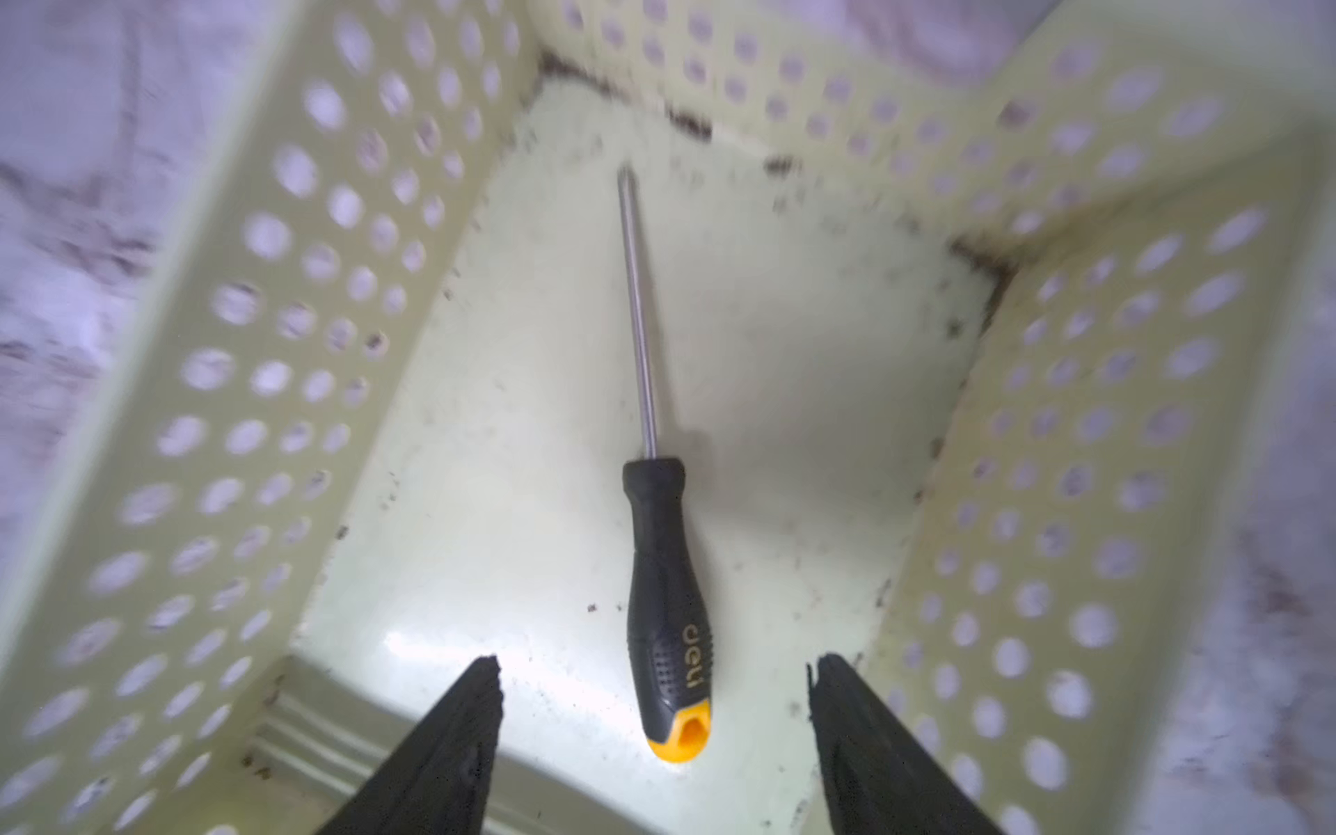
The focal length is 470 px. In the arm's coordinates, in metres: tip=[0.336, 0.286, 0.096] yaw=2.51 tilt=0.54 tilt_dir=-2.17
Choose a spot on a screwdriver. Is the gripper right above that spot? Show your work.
Screwdriver: pixel (660, 577)
Going straight down, the gripper lands at: (656, 601)
Error right in the picture ~ 0.002 m
Error up in the picture ~ 0.006 m
Picture right, in the arm's axes = (cos(yaw), sin(yaw)) = (cos(2.51), sin(2.51)) = (-0.807, 0.590)
Picture up, in the arm's axes = (-sin(yaw), cos(yaw)) = (-0.590, -0.807)
Move = error right * picture right + error up * picture up = 0.002 * (-0.807, 0.590) + 0.006 * (-0.590, -0.807) = (-0.005, -0.004) m
Goal = tip + move = (0.336, 0.286) + (-0.005, -0.004) = (0.331, 0.282) m
Length of the move = sqrt((-0.005)**2 + (-0.004)**2) = 0.006 m
Lined up (within 0.02 m)? 0.006 < 0.02, so yes
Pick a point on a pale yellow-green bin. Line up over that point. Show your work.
Pale yellow-green bin: pixel (289, 346)
Going straight down, the gripper lands at: (656, 601)
Error right in the picture ~ -0.092 m
Error up in the picture ~ 0.068 m
Picture right, in the arm's axes = (cos(yaw), sin(yaw)) = (cos(2.51), sin(2.51)) = (-0.807, 0.590)
Picture up, in the arm's axes = (-sin(yaw), cos(yaw)) = (-0.590, -0.807)
Move = error right * picture right + error up * picture up = -0.092 * (-0.807, 0.590) + 0.068 * (-0.590, -0.807) = (0.034, -0.109) m
Goal = tip + move = (0.336, 0.286) + (0.034, -0.109) = (0.370, 0.177) m
Length of the move = sqrt(0.034**2 + (-0.109)**2) = 0.114 m
Lined up before the move (within 0.02 m)? 0.114 >= 0.02, so no
